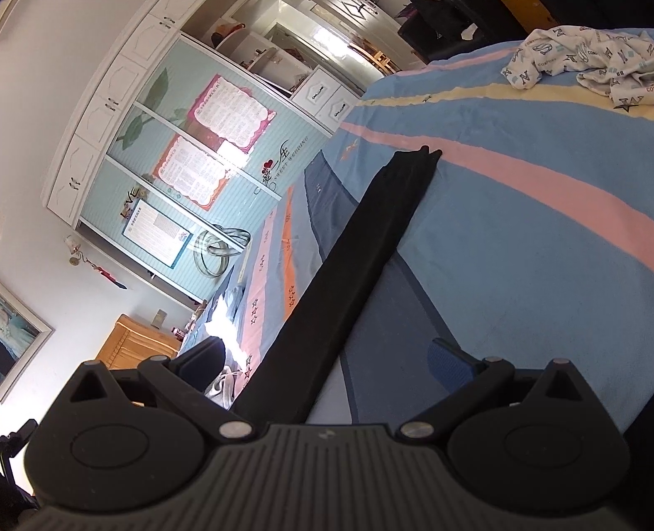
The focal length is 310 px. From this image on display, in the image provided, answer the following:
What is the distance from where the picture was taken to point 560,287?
0.686 ft

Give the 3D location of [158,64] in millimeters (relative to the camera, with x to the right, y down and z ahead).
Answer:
(-1420, -1695, 1905)

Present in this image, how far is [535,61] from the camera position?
0.309 m

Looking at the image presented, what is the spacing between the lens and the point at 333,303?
19.19 inches

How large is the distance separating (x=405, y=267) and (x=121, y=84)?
287.2cm

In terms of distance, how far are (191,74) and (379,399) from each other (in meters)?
2.690

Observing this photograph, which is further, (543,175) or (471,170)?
(471,170)

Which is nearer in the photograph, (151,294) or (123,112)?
(123,112)

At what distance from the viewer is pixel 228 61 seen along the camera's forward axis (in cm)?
202.6

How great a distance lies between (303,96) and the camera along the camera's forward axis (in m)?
2.255

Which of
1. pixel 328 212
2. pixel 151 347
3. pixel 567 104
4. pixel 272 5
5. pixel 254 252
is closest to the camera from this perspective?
pixel 567 104

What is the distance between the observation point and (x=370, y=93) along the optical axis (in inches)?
51.60

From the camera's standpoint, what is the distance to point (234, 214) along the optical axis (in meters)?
2.607

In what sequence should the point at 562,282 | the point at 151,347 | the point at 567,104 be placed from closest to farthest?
the point at 562,282, the point at 567,104, the point at 151,347

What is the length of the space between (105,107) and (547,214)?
3072 mm

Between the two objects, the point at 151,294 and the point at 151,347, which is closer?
the point at 151,347

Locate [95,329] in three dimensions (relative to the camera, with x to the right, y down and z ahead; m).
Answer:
(-1.723, 0.474, 1.793)

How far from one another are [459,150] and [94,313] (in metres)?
2.540

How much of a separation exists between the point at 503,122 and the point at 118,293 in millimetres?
2822

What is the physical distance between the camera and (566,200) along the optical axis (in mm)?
236

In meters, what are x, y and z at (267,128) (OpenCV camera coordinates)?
(-0.488, -1.124, 2.333)

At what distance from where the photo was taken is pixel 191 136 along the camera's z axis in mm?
2255

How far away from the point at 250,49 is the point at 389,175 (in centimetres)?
279.4
